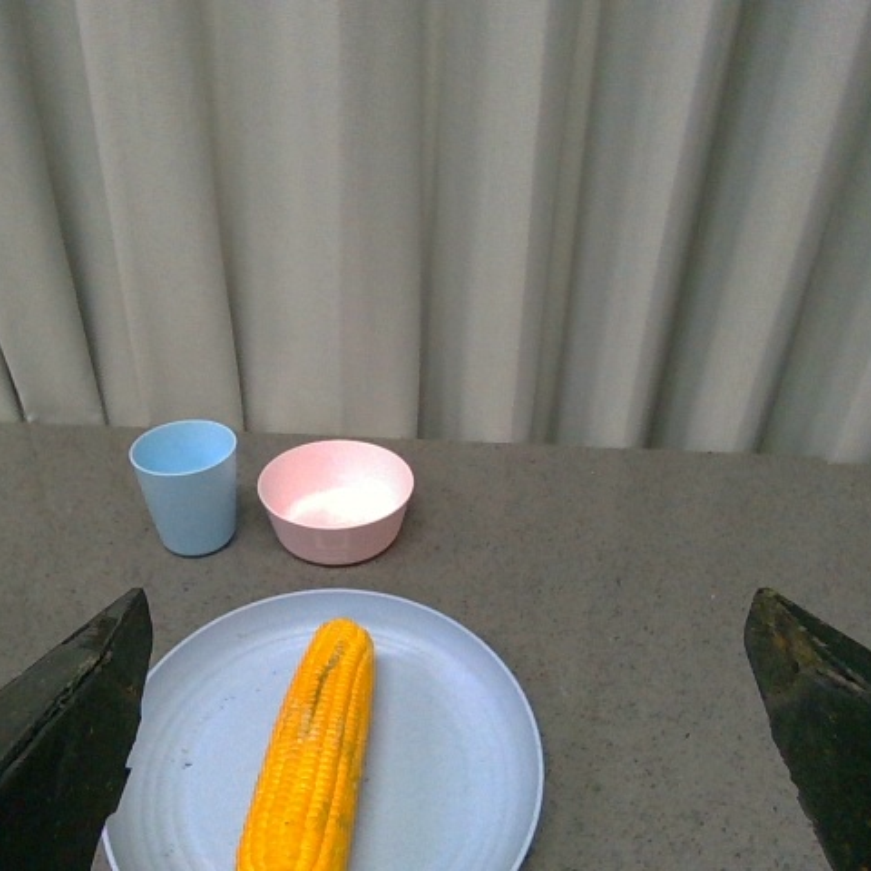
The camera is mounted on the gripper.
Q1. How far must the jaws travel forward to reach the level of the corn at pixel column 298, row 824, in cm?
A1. ~11.2 cm.

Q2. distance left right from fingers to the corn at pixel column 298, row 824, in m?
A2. Left: 0.042 m.

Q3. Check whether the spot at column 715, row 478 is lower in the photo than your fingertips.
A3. No.

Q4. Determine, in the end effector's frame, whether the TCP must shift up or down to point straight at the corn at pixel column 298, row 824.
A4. Down.

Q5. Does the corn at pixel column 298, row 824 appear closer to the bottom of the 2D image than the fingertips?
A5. Yes.

